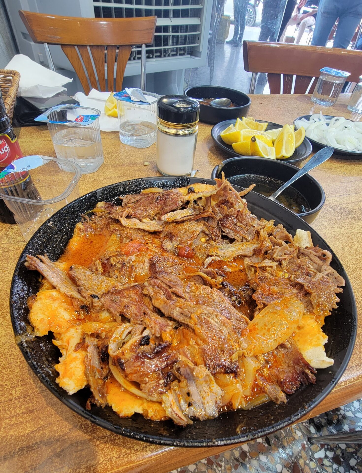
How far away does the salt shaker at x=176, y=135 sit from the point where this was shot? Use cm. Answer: 36.7 centimeters
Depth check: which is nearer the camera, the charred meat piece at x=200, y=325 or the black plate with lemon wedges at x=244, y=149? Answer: the charred meat piece
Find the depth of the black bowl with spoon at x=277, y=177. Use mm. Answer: 403 millimeters
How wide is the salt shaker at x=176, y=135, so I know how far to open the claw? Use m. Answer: 0.045 meters
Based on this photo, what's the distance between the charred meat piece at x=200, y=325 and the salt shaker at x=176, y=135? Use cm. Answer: 22.7 centimeters
